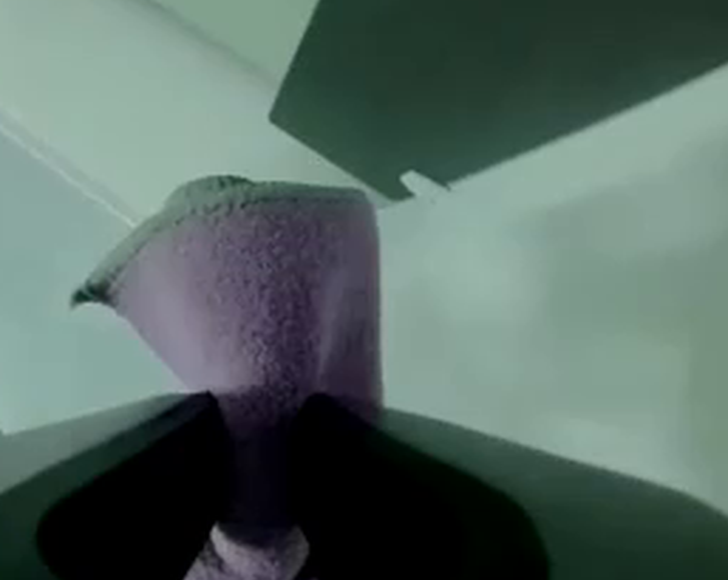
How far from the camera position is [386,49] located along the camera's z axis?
371mm

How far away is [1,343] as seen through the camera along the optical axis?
74.0 centimetres

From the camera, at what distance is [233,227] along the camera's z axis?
0.10 meters

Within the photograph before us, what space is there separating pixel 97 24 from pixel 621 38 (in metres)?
1.01

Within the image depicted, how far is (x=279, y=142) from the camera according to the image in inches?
33.54

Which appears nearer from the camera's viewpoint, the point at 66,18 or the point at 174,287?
the point at 174,287

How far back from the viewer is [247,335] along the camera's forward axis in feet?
0.33

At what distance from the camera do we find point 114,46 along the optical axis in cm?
73.9

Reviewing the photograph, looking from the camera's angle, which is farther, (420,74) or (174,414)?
(420,74)

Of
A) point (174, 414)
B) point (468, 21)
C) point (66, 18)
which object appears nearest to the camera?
point (174, 414)

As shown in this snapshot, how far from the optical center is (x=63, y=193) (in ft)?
2.48

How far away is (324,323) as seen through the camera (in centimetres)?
10.8

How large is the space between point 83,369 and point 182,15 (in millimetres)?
825

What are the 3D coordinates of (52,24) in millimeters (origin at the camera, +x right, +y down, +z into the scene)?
(-709, -600, 690)

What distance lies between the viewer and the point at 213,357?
0.10 metres

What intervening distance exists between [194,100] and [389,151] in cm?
50.2

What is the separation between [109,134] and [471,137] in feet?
2.42

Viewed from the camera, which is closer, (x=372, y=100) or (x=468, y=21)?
(x=468, y=21)

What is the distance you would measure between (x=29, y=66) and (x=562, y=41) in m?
1.04

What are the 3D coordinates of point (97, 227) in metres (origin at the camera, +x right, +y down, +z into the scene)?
(-0.557, -0.115, 0.783)

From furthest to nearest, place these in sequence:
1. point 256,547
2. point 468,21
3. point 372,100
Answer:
point 372,100 > point 468,21 > point 256,547

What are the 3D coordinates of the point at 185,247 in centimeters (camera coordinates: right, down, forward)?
(-4.4, -1.0, 9.9)

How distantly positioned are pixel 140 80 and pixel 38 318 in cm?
57.6
